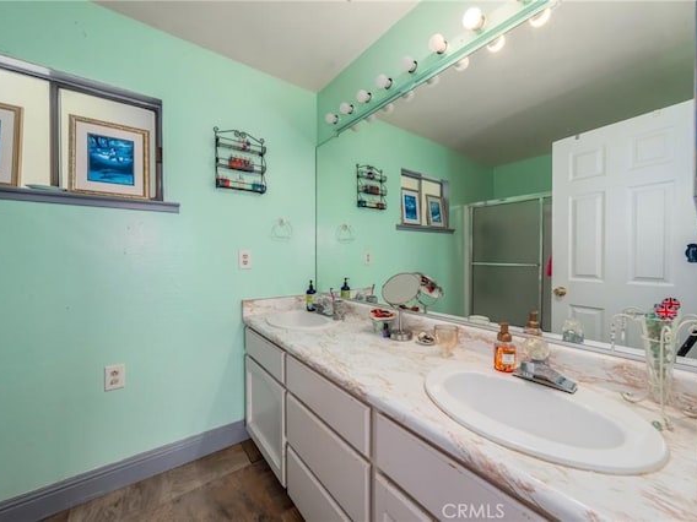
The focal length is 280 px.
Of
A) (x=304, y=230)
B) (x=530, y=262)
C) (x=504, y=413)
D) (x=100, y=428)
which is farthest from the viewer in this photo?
(x=304, y=230)

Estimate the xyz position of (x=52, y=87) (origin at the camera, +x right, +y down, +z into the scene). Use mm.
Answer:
(-1341, -783, 1231)

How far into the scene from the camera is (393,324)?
1.43 m

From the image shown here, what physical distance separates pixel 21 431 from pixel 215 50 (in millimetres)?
2078

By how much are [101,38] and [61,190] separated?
0.76 metres

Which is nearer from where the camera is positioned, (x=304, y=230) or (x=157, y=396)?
(x=157, y=396)

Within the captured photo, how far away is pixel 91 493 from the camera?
1276mm

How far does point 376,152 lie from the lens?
170cm

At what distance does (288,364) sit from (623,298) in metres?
1.18

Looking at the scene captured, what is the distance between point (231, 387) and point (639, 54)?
223cm

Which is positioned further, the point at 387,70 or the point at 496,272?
the point at 387,70

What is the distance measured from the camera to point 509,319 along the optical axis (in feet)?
3.66

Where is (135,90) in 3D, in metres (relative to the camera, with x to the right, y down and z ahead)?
(-1.08, -0.86, 1.39)

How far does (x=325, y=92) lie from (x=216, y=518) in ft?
7.99

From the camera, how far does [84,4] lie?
1.26m

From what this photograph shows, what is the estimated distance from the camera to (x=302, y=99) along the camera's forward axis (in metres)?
1.96

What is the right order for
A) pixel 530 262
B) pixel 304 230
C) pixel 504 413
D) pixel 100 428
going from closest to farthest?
pixel 504 413
pixel 530 262
pixel 100 428
pixel 304 230

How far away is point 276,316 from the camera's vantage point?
172 cm

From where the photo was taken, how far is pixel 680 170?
0.77m

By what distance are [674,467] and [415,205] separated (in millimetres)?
1178

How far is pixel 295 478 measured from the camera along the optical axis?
1.16 m

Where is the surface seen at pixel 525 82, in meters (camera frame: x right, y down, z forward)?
(0.67, -0.68, 1.10)
